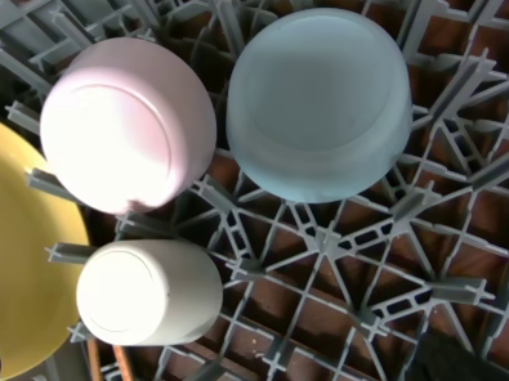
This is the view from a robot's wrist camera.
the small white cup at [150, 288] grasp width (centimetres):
6
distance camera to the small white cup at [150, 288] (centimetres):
23
